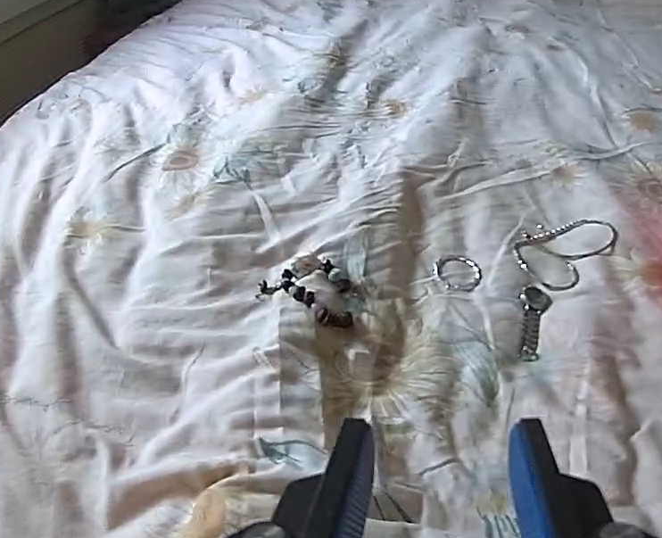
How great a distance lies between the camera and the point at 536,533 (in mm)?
81

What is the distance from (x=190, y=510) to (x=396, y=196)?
33.2cm

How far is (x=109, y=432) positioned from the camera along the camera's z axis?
0.341 meters

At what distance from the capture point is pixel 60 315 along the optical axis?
41.8cm

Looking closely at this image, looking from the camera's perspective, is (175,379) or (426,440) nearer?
(426,440)

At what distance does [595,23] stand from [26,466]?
52.84 inches

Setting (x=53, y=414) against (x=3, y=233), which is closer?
(x=53, y=414)

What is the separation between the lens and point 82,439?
0.334 meters

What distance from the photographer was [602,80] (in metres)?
0.777

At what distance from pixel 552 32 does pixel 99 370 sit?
3.409 feet

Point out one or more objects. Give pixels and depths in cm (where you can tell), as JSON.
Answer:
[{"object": "watch", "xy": [533, 319], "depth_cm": 40.8}, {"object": "beaded bracelet", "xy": [321, 293]}]

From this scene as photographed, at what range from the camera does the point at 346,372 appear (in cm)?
37.6

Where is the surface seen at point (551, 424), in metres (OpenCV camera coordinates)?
(0.143, 0.103, 0.329)

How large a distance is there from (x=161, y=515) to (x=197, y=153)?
45.1cm

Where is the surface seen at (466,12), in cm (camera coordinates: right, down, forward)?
(27.6, -57.4, 109.6)

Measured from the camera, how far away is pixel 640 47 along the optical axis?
980mm

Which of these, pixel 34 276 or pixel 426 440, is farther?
pixel 34 276

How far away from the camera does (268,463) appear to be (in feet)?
0.987
